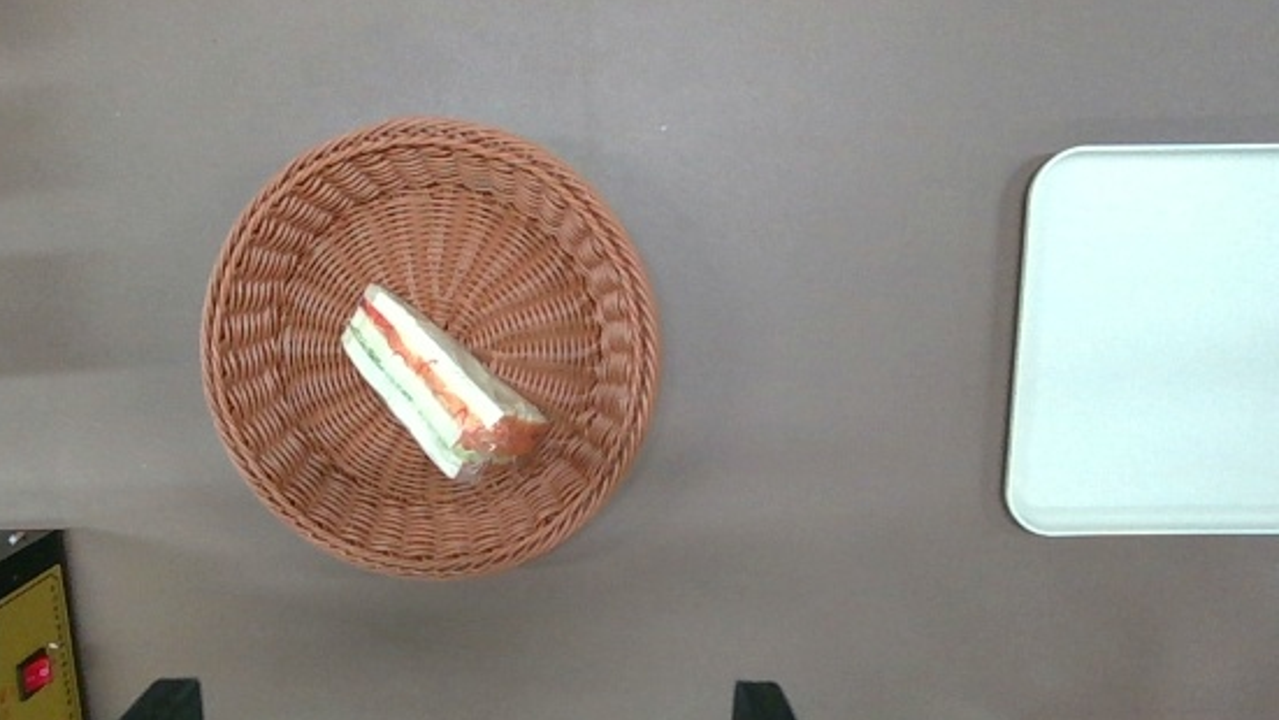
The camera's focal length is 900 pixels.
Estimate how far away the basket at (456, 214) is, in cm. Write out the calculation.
True size ≈ 29.2 cm
Edge pixels: (430, 119), (430, 577)
Size in the image = 577 − 119 = 458 px
Depth = focal length × true size ÷ size in the image = 900 × 29.2 ÷ 458 = 57.4 cm
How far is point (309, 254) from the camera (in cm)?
60.2
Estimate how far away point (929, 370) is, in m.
0.621
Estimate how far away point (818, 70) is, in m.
0.590
